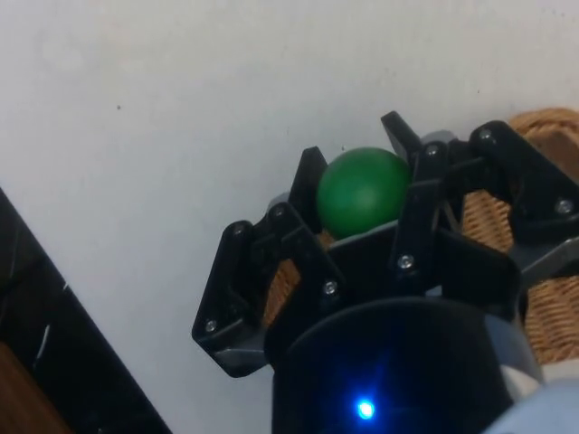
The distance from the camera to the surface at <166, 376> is 614 mm.
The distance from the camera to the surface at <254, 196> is 483 mm.
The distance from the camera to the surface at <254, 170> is 471 mm.
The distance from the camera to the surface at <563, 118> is 332 mm.
